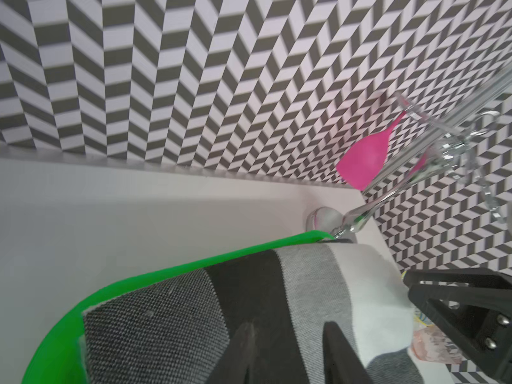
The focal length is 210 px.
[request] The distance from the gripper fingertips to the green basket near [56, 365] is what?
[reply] 16.9 cm, roughly.
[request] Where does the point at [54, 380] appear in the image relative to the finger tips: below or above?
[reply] In the image, the point at [54, 380] is below the finger tips.
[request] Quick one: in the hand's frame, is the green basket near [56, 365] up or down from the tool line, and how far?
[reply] Shift 7.7 cm down.
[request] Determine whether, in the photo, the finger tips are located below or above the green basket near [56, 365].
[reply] The finger tips appear above the green basket near [56, 365] in the photo.
